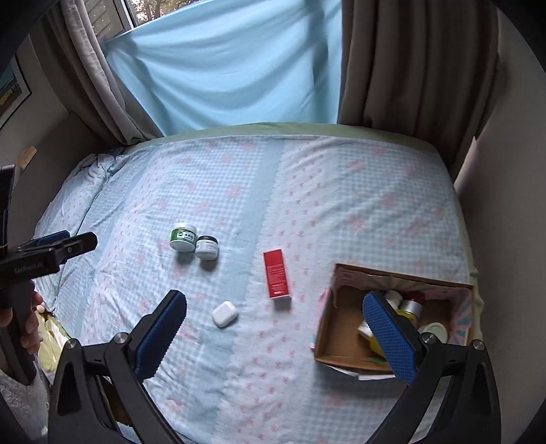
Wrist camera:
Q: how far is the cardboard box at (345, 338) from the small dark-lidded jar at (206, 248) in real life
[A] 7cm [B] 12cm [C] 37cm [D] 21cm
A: [C]
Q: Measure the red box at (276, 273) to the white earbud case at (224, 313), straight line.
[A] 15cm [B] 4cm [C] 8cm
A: [A]
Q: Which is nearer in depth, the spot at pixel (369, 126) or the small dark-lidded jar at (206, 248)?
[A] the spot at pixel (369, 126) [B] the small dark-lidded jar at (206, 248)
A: [B]
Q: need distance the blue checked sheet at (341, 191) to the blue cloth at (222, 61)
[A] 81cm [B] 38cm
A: [A]
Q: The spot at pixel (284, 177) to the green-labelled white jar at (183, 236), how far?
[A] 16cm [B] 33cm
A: [B]
